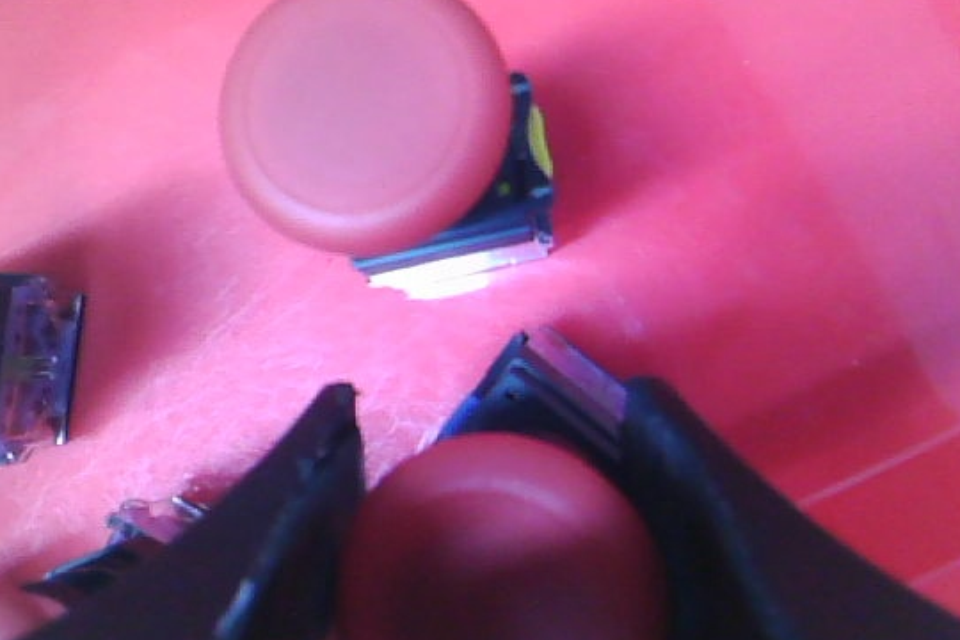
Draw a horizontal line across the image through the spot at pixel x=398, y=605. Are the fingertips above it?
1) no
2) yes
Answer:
2) yes
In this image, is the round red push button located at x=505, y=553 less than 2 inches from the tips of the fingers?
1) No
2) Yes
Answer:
2) Yes
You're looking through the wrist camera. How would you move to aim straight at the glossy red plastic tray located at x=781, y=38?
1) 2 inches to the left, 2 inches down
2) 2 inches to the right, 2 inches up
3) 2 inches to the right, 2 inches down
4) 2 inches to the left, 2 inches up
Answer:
2) 2 inches to the right, 2 inches up
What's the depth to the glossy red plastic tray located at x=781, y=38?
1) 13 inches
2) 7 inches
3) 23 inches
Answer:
2) 7 inches
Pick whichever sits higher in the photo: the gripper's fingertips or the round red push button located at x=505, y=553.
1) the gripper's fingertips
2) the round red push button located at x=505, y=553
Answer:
1) the gripper's fingertips
